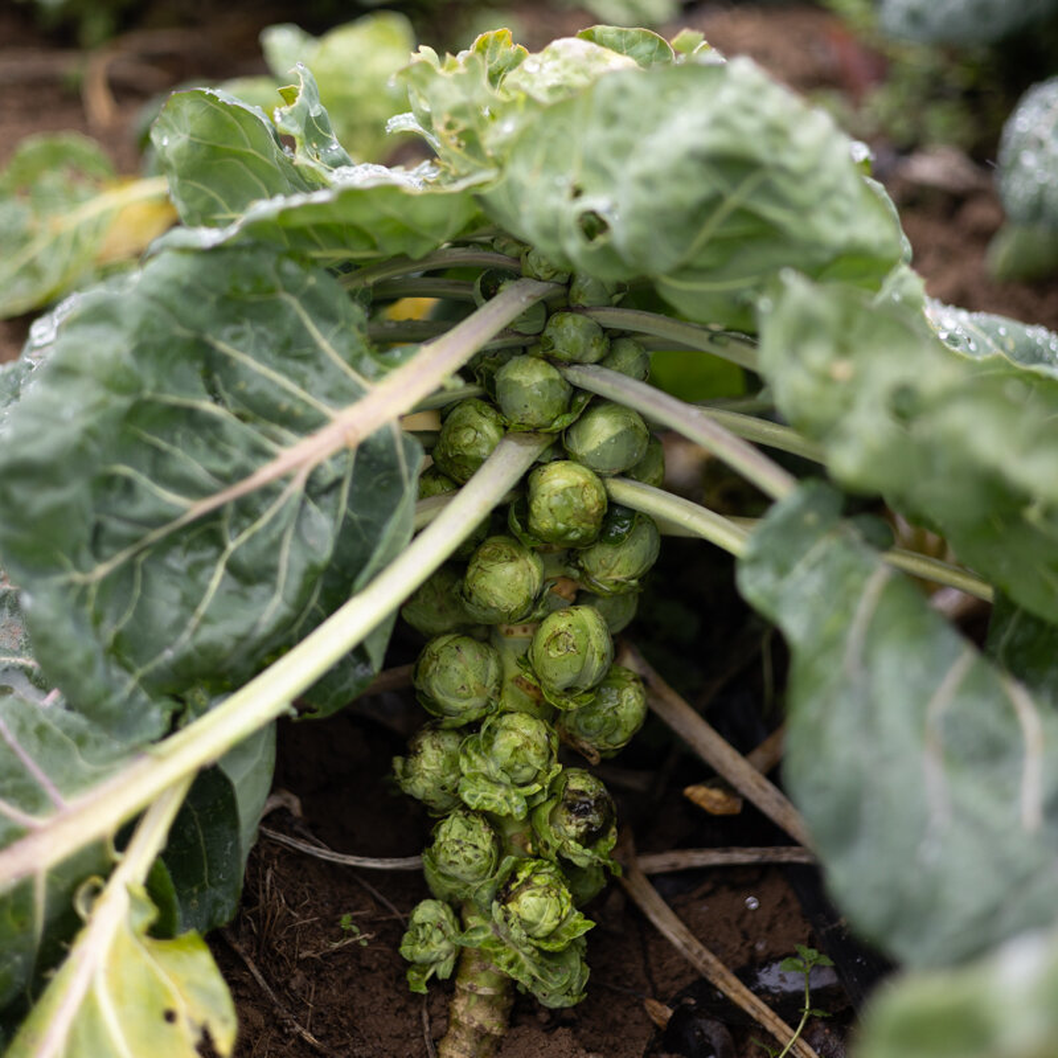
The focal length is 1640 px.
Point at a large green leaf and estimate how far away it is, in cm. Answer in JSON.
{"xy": [693, 187], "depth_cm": 52.6}
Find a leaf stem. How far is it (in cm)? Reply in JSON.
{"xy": [684, 425], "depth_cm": 59.3}
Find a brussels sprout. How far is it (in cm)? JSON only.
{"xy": [508, 765], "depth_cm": 61.1}
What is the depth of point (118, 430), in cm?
55.5
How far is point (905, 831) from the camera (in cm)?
48.1
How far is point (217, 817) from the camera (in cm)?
59.4
